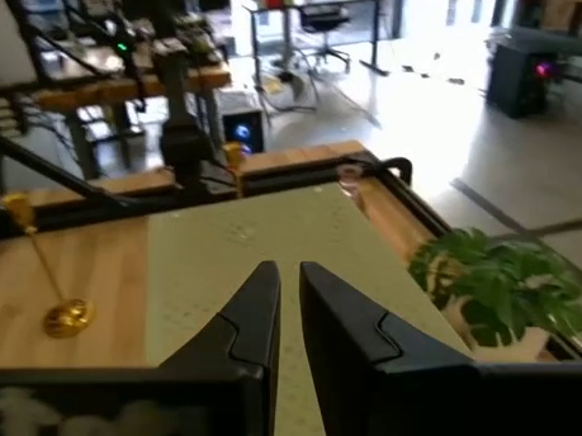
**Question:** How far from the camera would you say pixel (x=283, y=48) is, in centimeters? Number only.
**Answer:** 391.5

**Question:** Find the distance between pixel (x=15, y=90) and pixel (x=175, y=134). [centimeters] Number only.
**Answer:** 131.2

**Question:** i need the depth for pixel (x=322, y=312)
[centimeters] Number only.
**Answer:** 8.5

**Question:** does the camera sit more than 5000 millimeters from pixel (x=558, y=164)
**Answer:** no

